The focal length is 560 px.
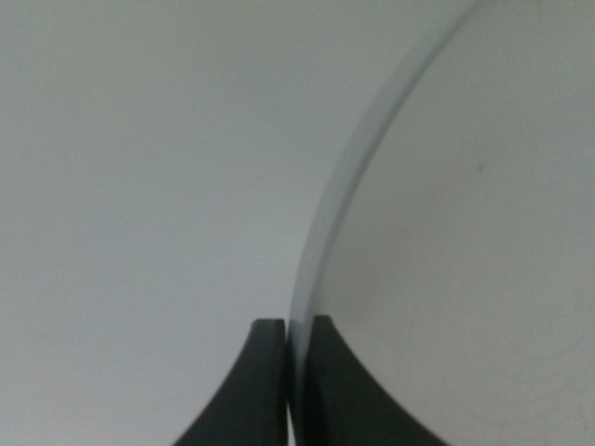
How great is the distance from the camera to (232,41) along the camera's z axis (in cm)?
23.6

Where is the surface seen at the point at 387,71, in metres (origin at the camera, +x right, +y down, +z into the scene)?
(0.038, -0.065, 0.242)

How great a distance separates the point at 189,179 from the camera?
9.49 inches

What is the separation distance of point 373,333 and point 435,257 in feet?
0.082

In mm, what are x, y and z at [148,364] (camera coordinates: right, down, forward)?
(-67, 64, 250)

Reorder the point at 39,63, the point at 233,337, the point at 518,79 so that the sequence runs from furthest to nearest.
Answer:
the point at 233,337 > the point at 39,63 > the point at 518,79

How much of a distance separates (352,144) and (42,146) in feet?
0.430

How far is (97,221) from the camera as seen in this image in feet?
0.782

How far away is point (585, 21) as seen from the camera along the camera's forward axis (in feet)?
0.430

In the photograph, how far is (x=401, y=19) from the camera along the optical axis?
0.240 meters

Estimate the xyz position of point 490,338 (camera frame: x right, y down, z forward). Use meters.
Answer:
(0.053, 0.032, 0.156)

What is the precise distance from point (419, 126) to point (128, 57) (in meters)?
0.148

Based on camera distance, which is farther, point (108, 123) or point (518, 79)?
point (108, 123)

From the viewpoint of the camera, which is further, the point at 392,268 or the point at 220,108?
the point at 220,108

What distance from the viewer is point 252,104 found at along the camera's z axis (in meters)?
0.240

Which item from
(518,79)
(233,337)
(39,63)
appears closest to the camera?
(518,79)

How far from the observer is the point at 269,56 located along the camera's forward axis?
23.8 cm

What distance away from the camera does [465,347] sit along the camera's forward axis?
0.154 metres

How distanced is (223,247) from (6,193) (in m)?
0.094

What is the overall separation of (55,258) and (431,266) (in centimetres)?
16.8

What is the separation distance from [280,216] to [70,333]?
0.107 meters

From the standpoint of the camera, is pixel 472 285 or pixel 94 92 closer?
pixel 472 285

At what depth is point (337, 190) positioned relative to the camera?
0.811 ft
